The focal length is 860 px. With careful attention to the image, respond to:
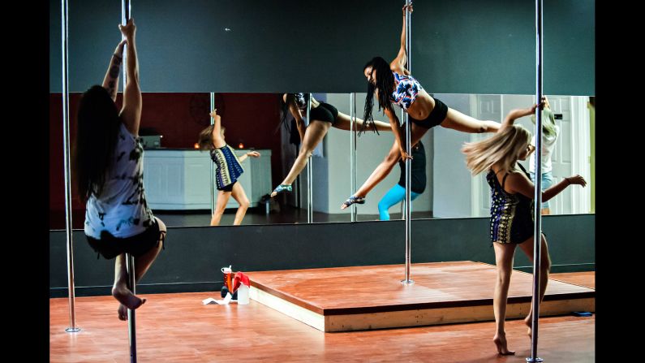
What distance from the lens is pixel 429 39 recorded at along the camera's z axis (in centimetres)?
969

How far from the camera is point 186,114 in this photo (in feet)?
28.7

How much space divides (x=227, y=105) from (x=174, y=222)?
1318mm

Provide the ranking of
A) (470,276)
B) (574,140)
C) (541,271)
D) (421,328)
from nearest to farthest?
(541,271) → (421,328) → (470,276) → (574,140)

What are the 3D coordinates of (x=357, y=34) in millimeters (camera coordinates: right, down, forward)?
(381, -1605, 9430)

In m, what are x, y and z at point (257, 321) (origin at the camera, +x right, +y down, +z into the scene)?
(-0.56, 1.21, 7.43)

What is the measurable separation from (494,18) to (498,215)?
15.0 feet

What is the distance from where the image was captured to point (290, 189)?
354 inches

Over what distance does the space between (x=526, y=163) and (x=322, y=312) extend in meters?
3.99

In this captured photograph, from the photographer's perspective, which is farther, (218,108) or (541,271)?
(218,108)

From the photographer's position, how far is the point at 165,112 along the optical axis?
8.73m

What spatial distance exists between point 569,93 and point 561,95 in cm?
12

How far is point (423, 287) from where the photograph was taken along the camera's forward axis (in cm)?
784

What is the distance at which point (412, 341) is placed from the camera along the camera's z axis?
260 inches

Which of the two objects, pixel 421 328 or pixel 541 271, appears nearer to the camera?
pixel 541 271

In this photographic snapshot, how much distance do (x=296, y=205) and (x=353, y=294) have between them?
1862 mm

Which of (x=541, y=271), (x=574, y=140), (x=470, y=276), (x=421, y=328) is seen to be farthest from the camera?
(x=574, y=140)

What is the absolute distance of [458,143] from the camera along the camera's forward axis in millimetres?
9555

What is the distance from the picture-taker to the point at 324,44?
9320 mm

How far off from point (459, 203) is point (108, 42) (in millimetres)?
4160

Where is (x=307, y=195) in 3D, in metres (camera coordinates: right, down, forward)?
(-0.15, 0.15, 9.13)

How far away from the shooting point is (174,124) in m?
8.69

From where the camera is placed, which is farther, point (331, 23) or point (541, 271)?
point (331, 23)
